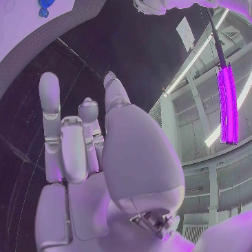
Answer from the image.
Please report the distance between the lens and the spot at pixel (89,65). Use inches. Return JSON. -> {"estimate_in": 32.1}
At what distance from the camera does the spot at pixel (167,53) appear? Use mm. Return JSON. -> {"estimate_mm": 852}
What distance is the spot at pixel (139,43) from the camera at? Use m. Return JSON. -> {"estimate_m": 0.766}
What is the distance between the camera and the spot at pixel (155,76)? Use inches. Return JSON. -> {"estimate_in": 38.5}
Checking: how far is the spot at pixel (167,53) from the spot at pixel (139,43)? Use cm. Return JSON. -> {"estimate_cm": 34.4}
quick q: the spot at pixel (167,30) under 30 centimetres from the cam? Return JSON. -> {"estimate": false}
